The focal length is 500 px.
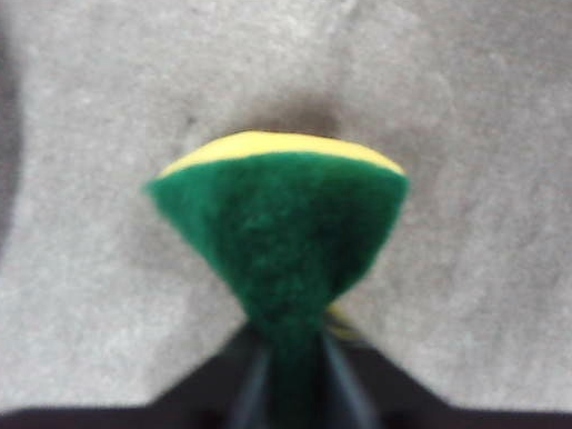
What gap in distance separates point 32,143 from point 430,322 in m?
0.124

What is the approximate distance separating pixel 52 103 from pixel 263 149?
6.7cm

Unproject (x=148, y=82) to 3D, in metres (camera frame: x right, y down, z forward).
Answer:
(-0.038, -0.037, 0.140)

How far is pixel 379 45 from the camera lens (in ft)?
0.448

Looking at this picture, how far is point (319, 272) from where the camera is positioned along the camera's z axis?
10.9cm

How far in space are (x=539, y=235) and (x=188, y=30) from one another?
11.3cm

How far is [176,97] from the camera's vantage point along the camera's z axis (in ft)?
0.461

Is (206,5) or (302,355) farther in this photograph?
(206,5)

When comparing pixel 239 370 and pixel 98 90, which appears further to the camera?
pixel 98 90

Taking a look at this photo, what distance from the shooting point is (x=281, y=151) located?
0.115 m

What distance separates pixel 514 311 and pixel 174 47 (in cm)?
12.1

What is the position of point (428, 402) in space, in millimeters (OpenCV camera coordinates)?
(23, 31, 82)

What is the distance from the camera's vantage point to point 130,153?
14.3 centimetres

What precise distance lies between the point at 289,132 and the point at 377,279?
0.049 m

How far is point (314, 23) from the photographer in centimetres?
13.7

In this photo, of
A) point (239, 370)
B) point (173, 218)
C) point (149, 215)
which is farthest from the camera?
point (149, 215)

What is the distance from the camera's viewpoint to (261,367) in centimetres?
9.8

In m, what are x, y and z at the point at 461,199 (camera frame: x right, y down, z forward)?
(0.049, -0.004, 0.140)

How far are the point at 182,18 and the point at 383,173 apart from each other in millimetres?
70

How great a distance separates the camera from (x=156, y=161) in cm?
14.2

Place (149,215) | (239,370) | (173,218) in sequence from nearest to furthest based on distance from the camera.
(239,370), (173,218), (149,215)

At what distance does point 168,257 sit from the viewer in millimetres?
145

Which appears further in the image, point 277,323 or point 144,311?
point 144,311
